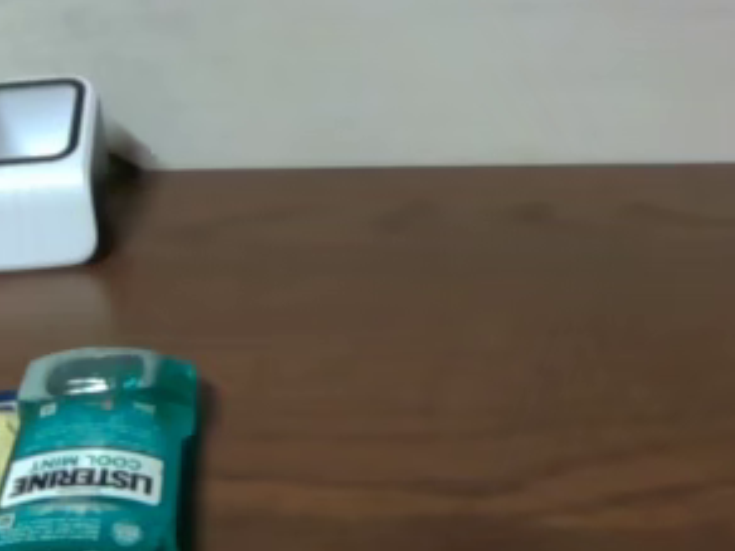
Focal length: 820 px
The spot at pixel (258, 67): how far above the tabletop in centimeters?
About 8 centimeters.
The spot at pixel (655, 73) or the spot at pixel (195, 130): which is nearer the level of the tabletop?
The spot at pixel (195, 130).
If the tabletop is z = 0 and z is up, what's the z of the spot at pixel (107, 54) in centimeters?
About 9 centimeters.
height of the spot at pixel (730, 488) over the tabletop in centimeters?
About 0 centimeters.
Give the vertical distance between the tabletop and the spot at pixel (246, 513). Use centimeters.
About 0 centimeters.
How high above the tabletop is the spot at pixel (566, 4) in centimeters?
About 12 centimeters.
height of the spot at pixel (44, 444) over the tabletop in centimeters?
About 4 centimeters.
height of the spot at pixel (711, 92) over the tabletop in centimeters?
About 6 centimeters.
